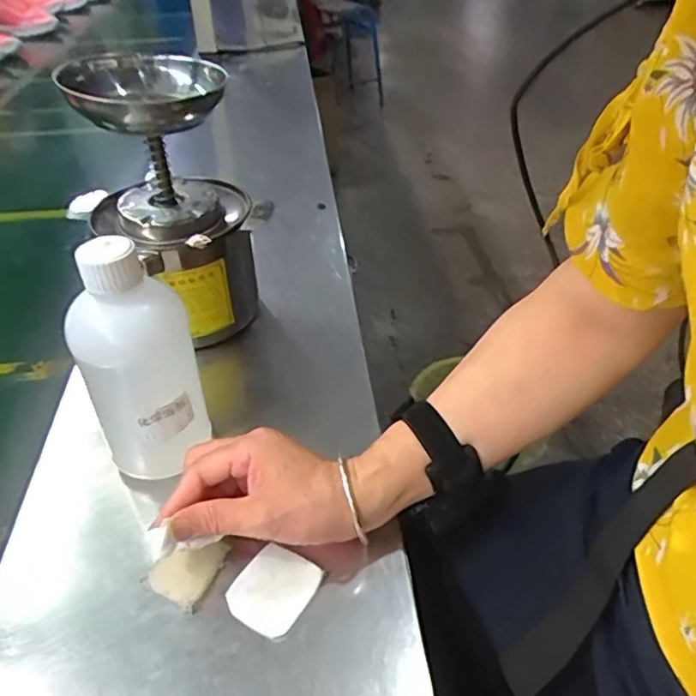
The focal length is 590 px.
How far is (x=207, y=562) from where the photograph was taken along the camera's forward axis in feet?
1.251

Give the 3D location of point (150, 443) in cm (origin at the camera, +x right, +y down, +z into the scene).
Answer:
(-13.7, 6.6, 41.2)

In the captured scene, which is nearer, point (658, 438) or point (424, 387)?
point (658, 438)

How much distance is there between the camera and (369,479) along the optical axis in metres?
0.367

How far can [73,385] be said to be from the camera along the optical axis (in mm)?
527

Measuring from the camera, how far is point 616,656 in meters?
0.345

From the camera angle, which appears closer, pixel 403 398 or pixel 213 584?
pixel 213 584

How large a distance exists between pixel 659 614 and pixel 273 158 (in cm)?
115.9

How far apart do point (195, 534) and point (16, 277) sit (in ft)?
2.121

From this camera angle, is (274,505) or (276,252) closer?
(274,505)

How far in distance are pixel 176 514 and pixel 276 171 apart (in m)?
1.048

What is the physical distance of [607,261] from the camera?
34.1cm

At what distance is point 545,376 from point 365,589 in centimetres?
17.6

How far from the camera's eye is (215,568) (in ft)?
1.255

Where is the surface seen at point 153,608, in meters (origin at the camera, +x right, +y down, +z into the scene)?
(-0.119, 0.160, 0.365)

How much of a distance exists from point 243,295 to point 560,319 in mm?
298

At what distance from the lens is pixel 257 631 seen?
355 millimetres

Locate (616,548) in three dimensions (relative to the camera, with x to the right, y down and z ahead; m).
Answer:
(0.157, 0.117, 0.348)

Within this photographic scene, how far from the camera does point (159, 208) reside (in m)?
0.517

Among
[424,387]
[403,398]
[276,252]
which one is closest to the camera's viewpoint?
[276,252]

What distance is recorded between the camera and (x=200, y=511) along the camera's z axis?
360 mm

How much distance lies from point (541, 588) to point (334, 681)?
0.520 feet

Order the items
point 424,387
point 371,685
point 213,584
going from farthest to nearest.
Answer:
point 424,387, point 213,584, point 371,685
